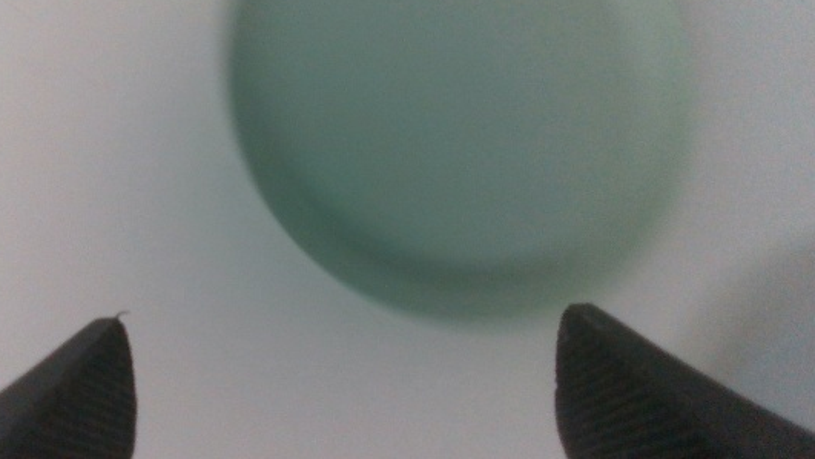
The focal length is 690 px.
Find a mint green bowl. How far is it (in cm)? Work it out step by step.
Location: (455, 97)
Opposite edges: (232, 112), (686, 112)
Apparent size = 686 − 232 = 454 px
Actual size ≈ 19.4 cm
Depth = focal length × actual size ÷ apparent size = 690 × 19.4 ÷ 454 = 29.5 cm
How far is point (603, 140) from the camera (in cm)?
29.2
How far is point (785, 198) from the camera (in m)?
0.298
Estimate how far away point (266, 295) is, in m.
0.269
